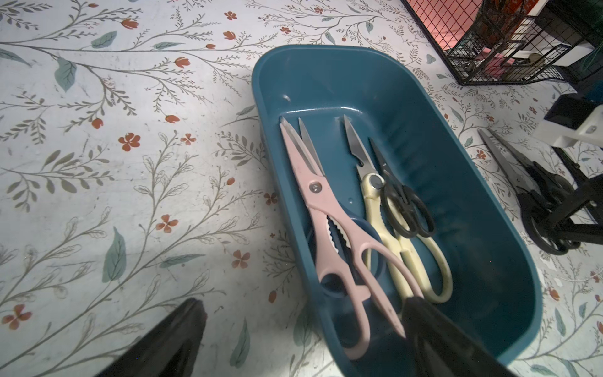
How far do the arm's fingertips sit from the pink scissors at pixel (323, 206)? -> 9.2 cm
